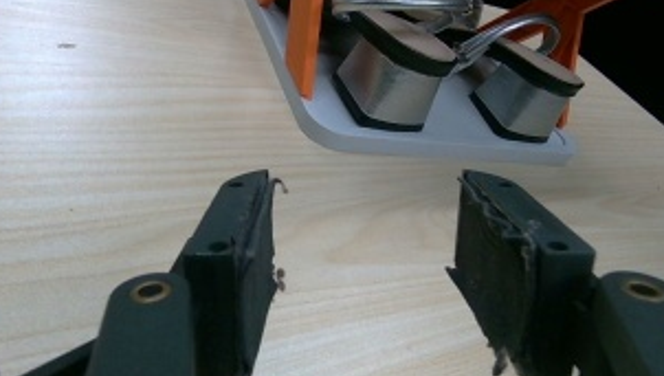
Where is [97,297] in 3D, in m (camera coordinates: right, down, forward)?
(-0.080, 0.038, 0.163)

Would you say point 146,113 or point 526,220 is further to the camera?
point 146,113

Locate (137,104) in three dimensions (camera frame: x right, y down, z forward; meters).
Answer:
(-0.098, -0.042, 0.238)

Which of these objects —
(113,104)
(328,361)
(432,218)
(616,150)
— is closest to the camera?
(328,361)

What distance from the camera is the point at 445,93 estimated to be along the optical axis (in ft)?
1.194

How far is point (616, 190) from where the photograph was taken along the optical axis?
390 mm

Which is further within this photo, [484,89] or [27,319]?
[484,89]

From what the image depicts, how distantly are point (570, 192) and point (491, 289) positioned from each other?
1.006ft

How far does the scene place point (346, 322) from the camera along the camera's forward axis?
7.75 inches

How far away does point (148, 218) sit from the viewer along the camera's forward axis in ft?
0.635

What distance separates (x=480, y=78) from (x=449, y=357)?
27.2 centimetres

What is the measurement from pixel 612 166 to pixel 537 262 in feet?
1.355

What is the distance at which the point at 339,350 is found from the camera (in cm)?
18.7

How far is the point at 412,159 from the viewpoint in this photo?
300mm

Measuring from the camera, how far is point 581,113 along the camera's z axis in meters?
0.485

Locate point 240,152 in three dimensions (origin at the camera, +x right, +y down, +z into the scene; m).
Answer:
(-0.047, -0.018, 0.244)

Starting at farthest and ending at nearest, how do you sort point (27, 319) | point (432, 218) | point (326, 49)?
point (326, 49) → point (432, 218) → point (27, 319)

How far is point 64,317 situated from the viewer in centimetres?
15.5

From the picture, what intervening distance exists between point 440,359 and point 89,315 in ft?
0.449

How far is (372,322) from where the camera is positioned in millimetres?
202

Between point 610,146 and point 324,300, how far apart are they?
0.377 m

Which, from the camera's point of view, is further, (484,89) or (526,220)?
(484,89)

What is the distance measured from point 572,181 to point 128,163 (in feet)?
1.049
